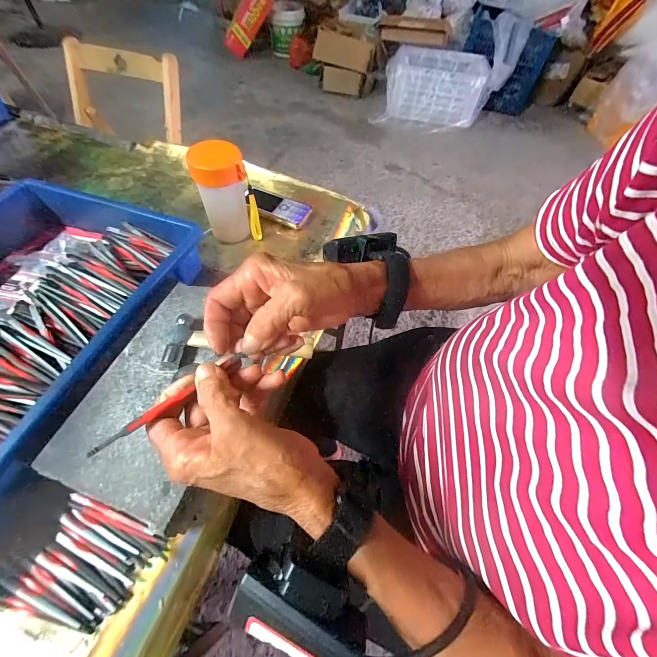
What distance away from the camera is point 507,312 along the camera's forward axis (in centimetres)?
25.9

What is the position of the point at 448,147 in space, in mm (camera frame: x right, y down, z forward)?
(685, -1032, 1849)

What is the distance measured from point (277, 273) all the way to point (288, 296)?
0.025 m

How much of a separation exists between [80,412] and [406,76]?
224.0 centimetres

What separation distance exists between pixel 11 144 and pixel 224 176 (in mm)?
526

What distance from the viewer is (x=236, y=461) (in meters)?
0.174

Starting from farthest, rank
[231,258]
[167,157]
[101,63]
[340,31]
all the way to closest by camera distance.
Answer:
[340,31] > [101,63] > [167,157] > [231,258]

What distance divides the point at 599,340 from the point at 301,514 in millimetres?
187

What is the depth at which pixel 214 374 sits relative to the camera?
0.207 m

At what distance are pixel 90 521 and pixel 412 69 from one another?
91.79 inches

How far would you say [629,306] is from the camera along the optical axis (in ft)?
0.543

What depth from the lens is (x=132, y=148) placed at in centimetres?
64.5

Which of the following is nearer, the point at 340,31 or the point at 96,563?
the point at 96,563

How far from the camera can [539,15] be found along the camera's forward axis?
185.0 cm

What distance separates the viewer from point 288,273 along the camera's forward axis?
225 millimetres

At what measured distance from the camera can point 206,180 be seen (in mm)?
421

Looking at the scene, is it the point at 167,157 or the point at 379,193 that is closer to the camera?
the point at 167,157

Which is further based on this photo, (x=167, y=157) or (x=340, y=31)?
(x=340, y=31)

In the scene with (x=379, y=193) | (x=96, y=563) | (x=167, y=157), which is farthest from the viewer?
(x=379, y=193)

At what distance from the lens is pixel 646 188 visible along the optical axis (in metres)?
0.180

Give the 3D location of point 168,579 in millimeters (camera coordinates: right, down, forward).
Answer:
(-142, 223, 288)

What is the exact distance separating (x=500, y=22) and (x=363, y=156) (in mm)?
1178

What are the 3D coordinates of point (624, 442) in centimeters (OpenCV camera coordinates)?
(13.8, 5.3, 15.2)
